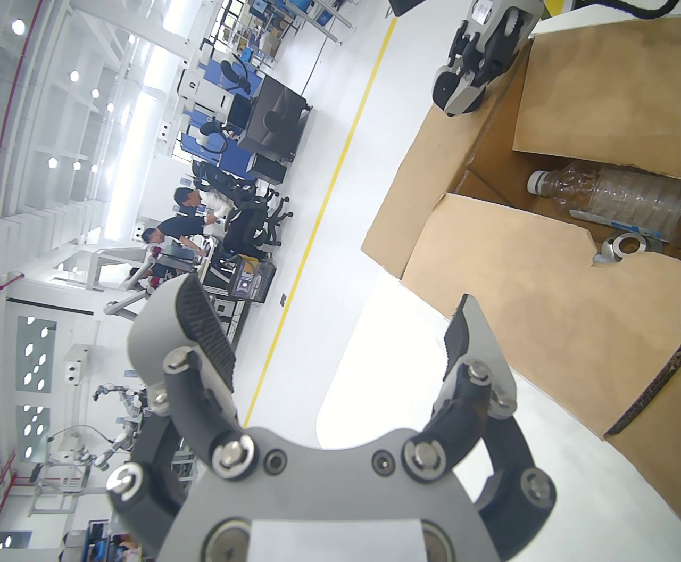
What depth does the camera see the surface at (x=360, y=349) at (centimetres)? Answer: 59.6
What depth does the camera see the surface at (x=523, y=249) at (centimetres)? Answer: 21.1
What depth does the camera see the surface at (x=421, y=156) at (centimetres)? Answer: 33.5
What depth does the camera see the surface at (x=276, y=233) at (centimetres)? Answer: 318.8
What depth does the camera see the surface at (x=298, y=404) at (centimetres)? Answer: 193.2
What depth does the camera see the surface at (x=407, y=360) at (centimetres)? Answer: 48.4
